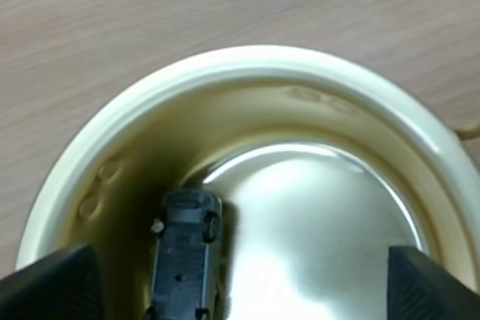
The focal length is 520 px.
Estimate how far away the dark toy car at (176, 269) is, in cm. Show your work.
Actual size: about 2.8 cm
Opposite edges: (153, 268), (218, 273)
Apparent size = sqrt((218 - 153)^2 + (273 - 268)^2) = 65 px
Depth = focal length * actual size / apparent size = 520 * 2.8 / 65 = 22.4 cm
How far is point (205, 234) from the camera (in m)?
0.218
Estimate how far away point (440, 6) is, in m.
0.237
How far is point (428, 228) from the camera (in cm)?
20.8
